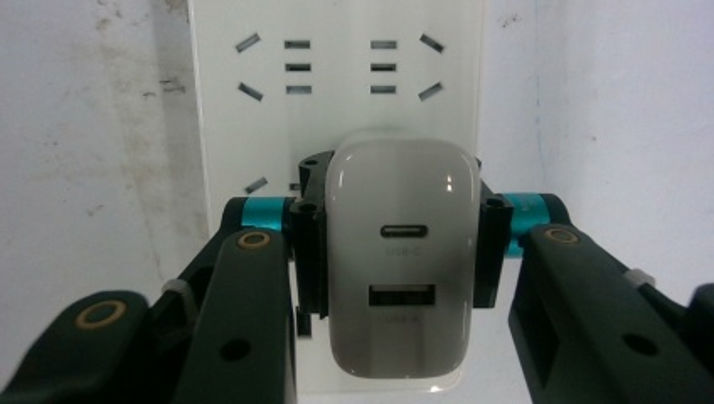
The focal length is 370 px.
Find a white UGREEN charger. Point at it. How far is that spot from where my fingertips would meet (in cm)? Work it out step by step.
Where the fingertips would meet: at (385, 222), depth ≈ 11.2 cm
White UGREEN charger: at (403, 191), depth ≈ 8.2 cm
Forward = object depth - fingertip depth = 8.2 - 11.2 = -3.0 cm
Right of the fingertips ≈ 0.2 cm
Down from the fingertips ≈ -0.9 cm
Straight-line distance = √(forward² + right² + down²) = √((-3.0)² + 0.2² + (-0.9)²) = 3.1 cm
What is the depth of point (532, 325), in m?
0.07
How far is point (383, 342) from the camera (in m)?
0.09
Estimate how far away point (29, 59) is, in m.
0.13
